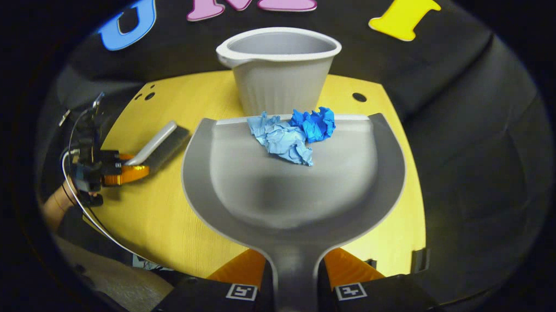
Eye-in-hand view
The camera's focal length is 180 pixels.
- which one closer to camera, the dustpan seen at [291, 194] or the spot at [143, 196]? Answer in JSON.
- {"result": "dustpan seen at [291, 194]"}
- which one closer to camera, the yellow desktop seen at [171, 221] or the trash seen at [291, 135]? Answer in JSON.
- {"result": "trash"}
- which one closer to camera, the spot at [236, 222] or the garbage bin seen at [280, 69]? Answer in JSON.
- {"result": "spot at [236, 222]"}
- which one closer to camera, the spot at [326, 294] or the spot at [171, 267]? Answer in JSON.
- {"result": "spot at [326, 294]"}
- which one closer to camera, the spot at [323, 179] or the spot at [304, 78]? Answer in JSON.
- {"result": "spot at [323, 179]"}
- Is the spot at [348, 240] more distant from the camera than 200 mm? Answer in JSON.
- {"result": false}
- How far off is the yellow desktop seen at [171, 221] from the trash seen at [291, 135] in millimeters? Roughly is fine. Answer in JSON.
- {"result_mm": 329}
